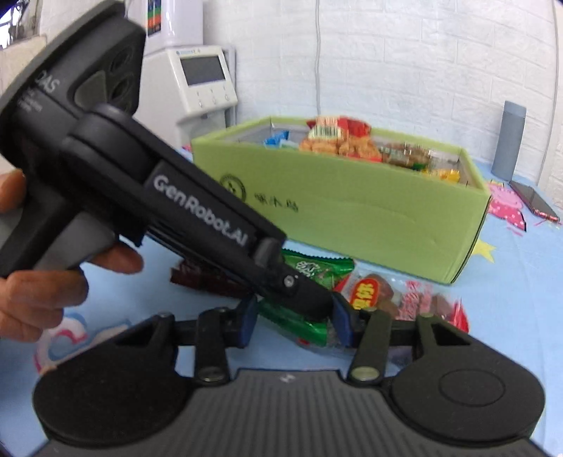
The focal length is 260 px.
<question>how far is it the green packet at (317, 269) to point (181, 308)</question>
<answer>4.6 inches</answer>
<question>Check whether the distance from the camera to point (181, 308) is below 10 inches.</question>
<answer>yes</answer>
<question>depth of the green box at (352, 218)</question>
<answer>8.5 inches</answer>
<question>The green packet at (317, 269) nearer to the lens than point (183, 294)?</question>
<answer>yes</answer>
<question>Which is the far one, point (320, 66) or point (482, 372)?</question>
<answer>point (320, 66)</answer>
<question>For this image, determine the depth of point (429, 142).</question>
<answer>11.3 inches</answer>
<question>Checking: how far is point (242, 336) from my camera right now?</question>
<answer>3.6 inches</answer>
